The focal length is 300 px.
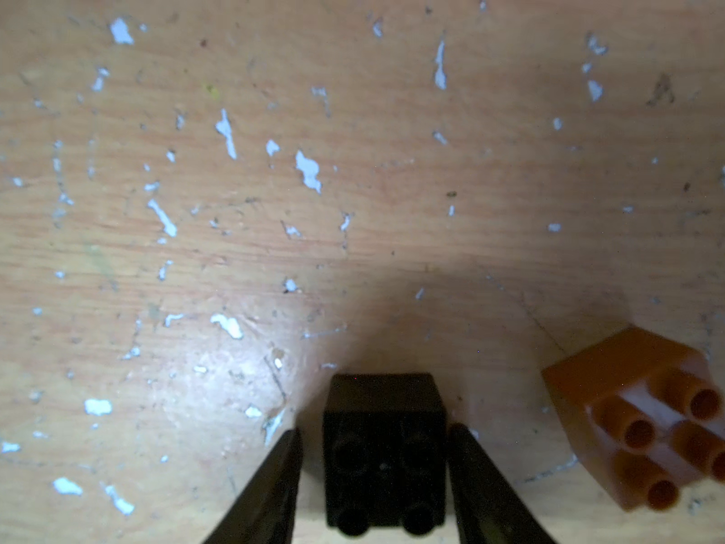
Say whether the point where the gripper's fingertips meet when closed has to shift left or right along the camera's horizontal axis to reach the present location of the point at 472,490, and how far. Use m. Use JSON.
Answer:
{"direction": "right", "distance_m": 0.023}

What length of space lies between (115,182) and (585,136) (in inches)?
5.29

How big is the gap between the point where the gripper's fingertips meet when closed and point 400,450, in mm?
25

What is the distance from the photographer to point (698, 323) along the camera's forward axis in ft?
0.297

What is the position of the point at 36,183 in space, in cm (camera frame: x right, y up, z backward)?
(-9.5, 2.4, -8.9)

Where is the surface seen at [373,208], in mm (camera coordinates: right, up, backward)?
(3, 17, -88)

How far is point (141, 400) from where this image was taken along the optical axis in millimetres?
96

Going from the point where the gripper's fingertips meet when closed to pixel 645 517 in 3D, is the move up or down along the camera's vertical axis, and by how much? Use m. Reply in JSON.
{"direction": "down", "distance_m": 0.025}

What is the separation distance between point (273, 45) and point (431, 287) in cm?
7.7

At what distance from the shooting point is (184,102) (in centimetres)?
8.5

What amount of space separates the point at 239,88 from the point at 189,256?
47 millimetres

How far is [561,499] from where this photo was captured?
0.322 feet

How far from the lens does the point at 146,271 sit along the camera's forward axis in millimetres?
91

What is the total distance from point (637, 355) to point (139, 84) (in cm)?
15.3

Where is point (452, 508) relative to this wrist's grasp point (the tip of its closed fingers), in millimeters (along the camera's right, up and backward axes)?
(28, -22, -3)

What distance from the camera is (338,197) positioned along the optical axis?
0.088 metres

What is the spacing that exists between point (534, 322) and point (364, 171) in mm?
66

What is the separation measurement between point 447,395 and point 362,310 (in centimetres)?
3.6

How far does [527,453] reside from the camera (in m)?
0.096

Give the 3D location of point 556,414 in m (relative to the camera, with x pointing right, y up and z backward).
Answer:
(0.060, -0.041, -0.095)

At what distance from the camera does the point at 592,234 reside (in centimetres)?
8.8

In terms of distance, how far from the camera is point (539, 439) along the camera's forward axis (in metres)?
0.096
